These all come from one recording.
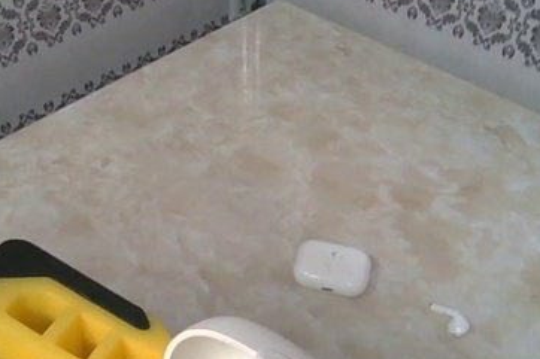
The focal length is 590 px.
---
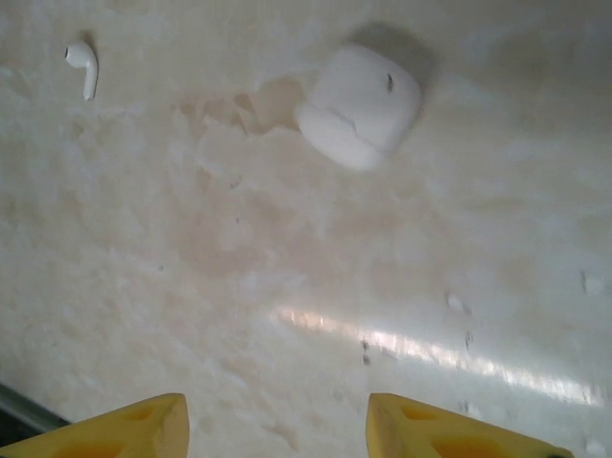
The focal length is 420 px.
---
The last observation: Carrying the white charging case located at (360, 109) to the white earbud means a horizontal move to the left in the frame.
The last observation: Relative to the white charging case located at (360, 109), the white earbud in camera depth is farther.
